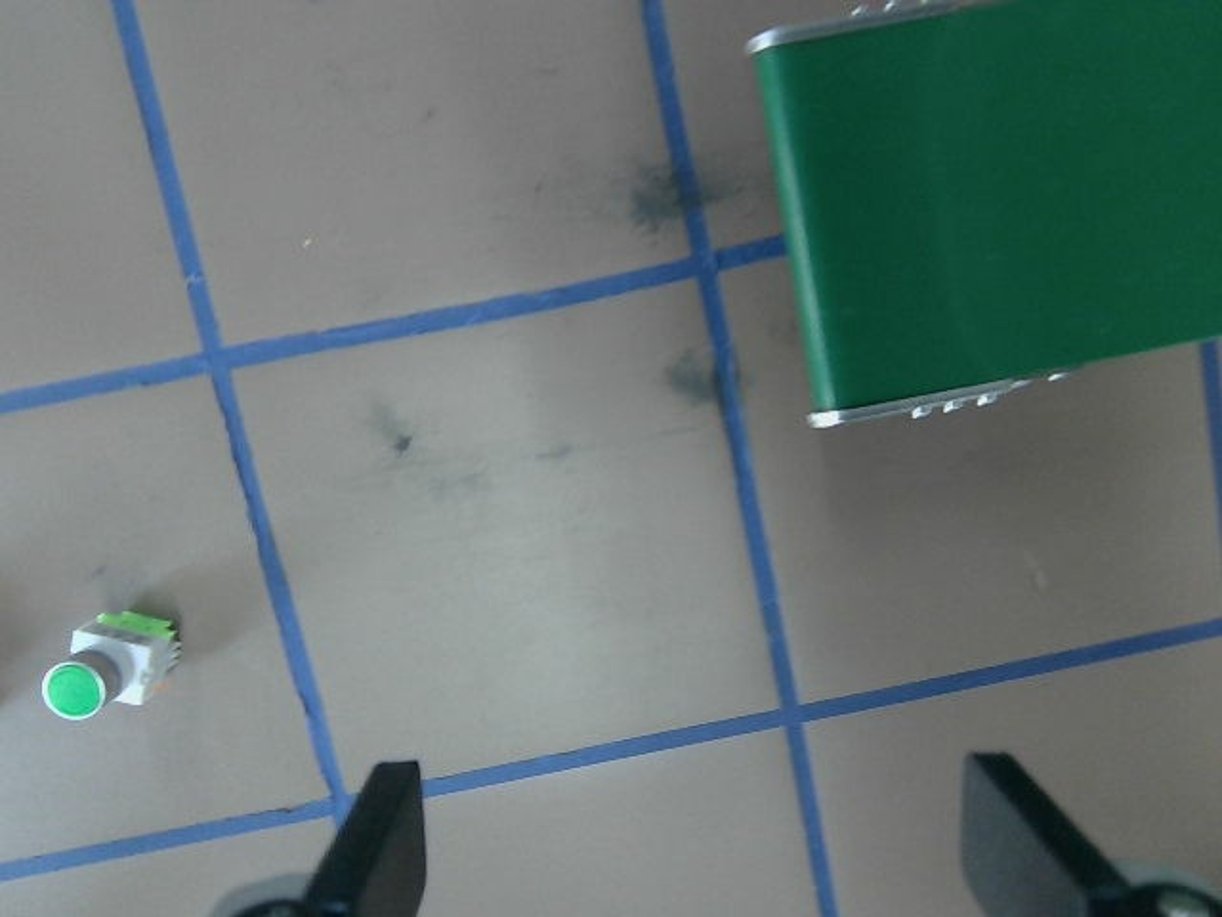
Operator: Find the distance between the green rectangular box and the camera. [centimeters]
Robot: 36.3
